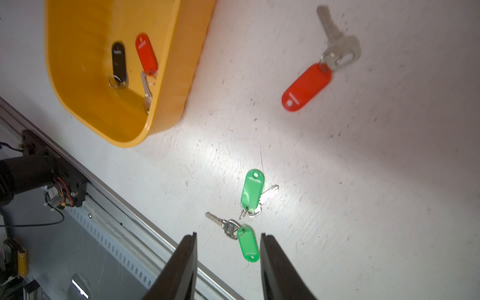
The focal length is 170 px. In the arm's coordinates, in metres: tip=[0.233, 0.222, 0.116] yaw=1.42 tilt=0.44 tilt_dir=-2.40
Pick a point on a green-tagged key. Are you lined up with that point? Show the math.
Green-tagged key: pixel (247, 241)
Where the gripper would land: (265, 178)
Error right in the image ~ -0.020 m
Error up in the image ~ -0.083 m
Image right, in the arm's axes = (cos(yaw), sin(yaw)) = (cos(1.42), sin(1.42)) = (0.150, 0.989)
Image up, in the arm's axes = (-sin(yaw), cos(yaw)) = (-0.989, 0.150)
Move = error right * image right + error up * image up = -0.020 * (0.150, 0.989) + (-0.083) * (-0.989, 0.150) = (0.079, -0.032) m
New position = tip + move = (0.233, 0.222) + (0.079, -0.032) = (0.312, 0.190) m
Distance to move = sqrt(0.079**2 + (-0.032)**2) = 0.085 m
Lined up (within 0.02 m)? 0.085 >= 0.02, so no
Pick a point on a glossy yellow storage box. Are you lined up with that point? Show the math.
Glossy yellow storage box: pixel (85, 25)
Where the gripper would land: (265, 178)
Error right in the image ~ -0.223 m
Error up in the image ~ 0.169 m
Image right, in the arm's axes = (cos(yaw), sin(yaw)) = (cos(1.42), sin(1.42)) = (0.150, 0.989)
Image up, in the arm's axes = (-sin(yaw), cos(yaw)) = (-0.989, 0.150)
Move = error right * image right + error up * image up = -0.223 * (0.150, 0.989) + 0.169 * (-0.989, 0.150) = (-0.201, -0.195) m
New position = tip + move = (0.233, 0.222) + (-0.201, -0.195) = (0.032, 0.027) m
Distance to move = sqrt((-0.201)**2 + (-0.195)**2) = 0.280 m
Lined up (within 0.02 m)? 0.280 >= 0.02, so no
